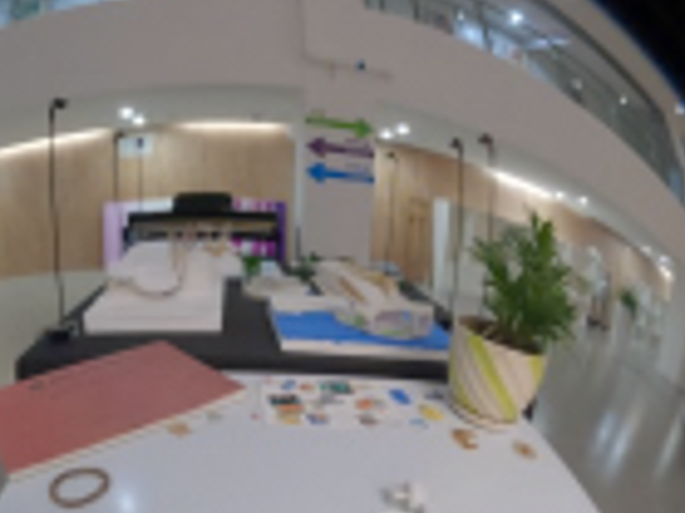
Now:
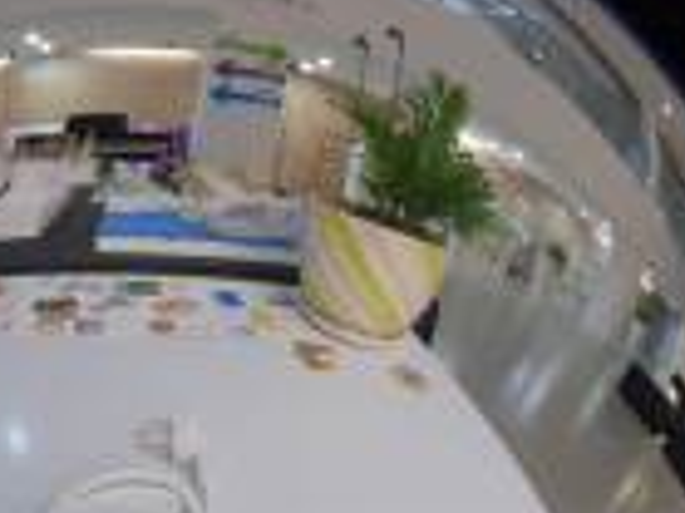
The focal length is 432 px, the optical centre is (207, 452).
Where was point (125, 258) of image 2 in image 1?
[306, 357]
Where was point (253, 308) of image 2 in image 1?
[418, 403]
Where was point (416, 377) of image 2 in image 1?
[527, 449]
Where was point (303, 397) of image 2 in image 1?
[465, 468]
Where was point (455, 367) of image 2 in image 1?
[550, 431]
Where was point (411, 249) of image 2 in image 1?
[525, 362]
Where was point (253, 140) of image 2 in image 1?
[352, 217]
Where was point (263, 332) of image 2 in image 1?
[430, 423]
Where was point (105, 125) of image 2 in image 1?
[213, 204]
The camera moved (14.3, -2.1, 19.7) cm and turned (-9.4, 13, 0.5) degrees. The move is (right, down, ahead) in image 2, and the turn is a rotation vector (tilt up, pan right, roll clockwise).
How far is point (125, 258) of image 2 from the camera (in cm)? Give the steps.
Same point in image 1: (306, 357)
Lens distortion: too large to triangulate
Depth ≈ 64.3 cm
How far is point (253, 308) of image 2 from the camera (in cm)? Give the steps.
Same point in image 1: (418, 403)
Lens distortion: too large to triangulate
Depth ≈ 51.2 cm
